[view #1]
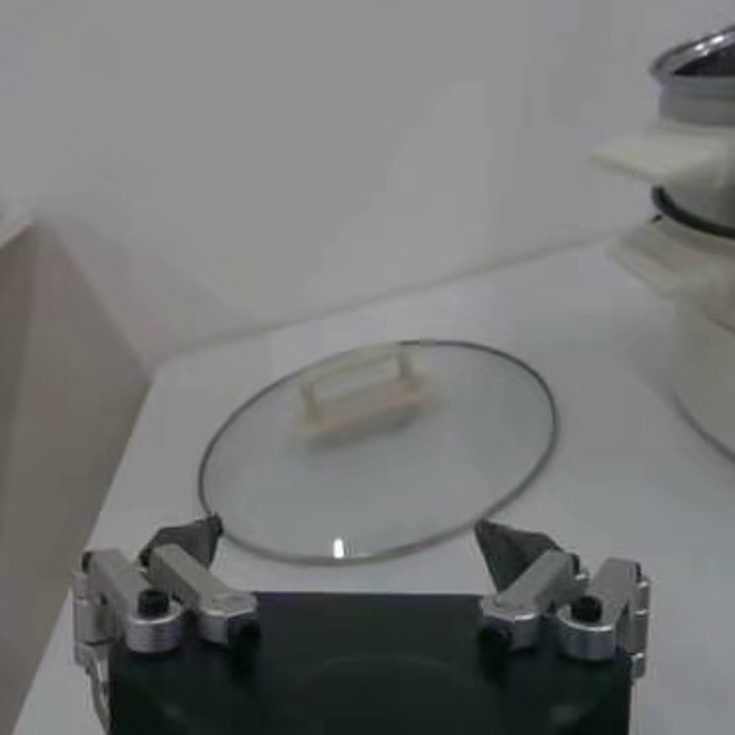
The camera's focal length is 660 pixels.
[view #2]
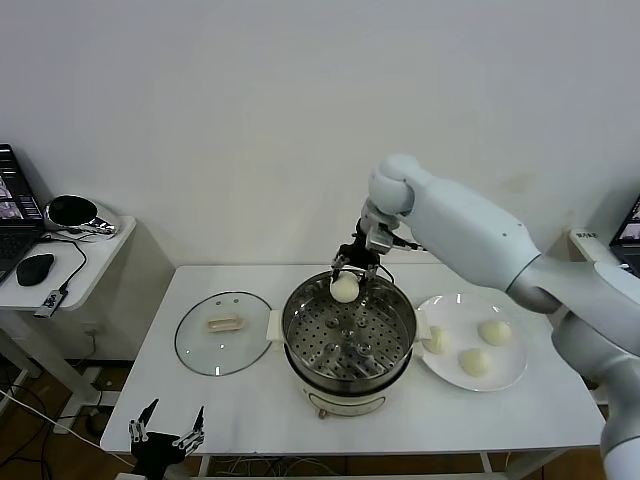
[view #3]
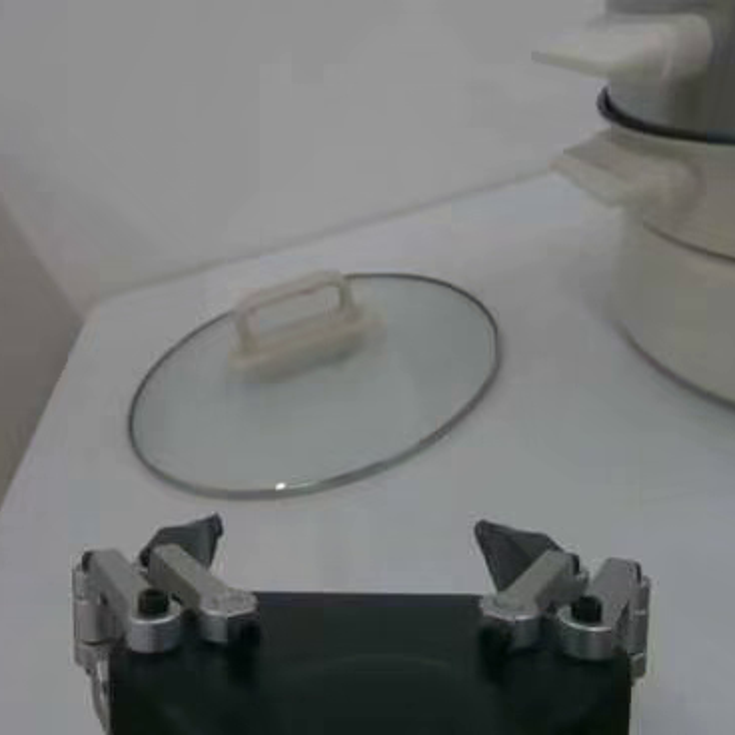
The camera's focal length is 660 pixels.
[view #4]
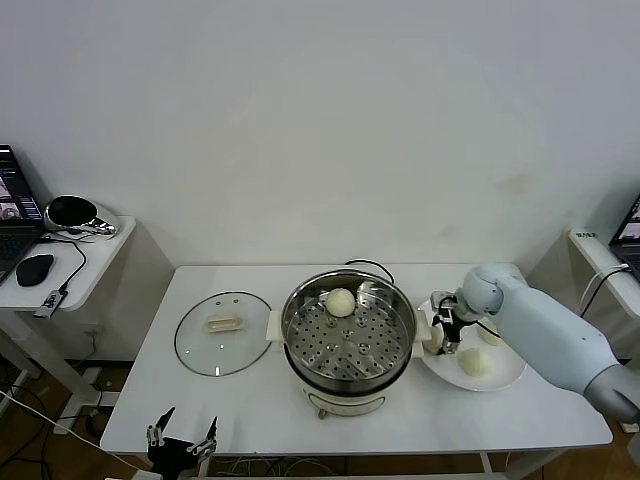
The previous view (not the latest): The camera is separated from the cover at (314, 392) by 46.5 centimeters.
